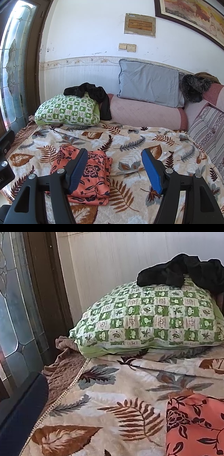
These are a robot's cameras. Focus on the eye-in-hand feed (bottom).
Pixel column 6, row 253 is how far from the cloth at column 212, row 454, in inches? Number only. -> 42.7
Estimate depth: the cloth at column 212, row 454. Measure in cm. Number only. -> 33.3
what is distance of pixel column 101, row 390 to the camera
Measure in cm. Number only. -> 65.8
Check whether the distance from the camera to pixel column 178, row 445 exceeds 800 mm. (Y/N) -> N
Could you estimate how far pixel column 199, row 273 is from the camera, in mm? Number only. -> 776
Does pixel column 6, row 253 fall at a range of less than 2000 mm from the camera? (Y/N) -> Y
